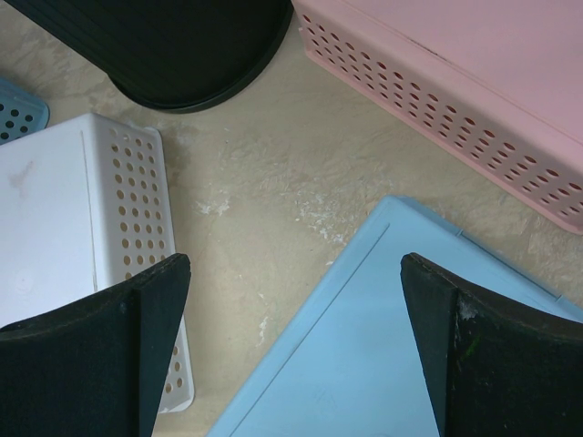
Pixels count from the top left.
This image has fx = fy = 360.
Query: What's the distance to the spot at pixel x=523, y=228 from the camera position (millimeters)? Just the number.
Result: 275
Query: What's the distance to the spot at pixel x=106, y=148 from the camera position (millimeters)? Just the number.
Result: 314
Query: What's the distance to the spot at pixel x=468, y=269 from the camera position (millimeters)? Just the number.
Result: 210
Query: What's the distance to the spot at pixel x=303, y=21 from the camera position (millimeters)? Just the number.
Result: 285
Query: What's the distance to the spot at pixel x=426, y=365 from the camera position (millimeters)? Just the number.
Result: 121
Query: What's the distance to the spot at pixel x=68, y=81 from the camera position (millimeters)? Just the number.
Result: 432
